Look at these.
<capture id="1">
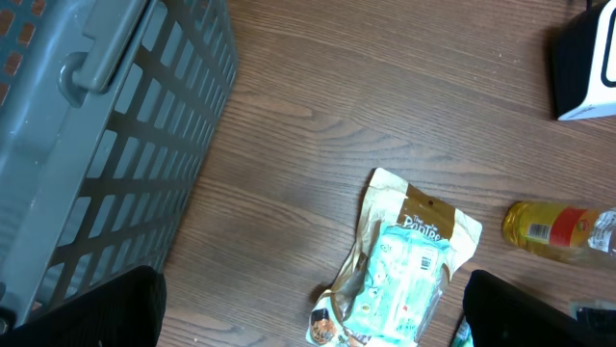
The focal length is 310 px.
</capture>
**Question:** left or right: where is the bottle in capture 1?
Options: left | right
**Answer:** right

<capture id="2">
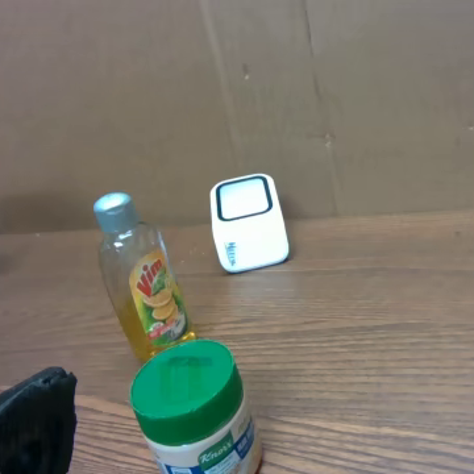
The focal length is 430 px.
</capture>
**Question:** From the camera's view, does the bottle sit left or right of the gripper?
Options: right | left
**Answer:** left

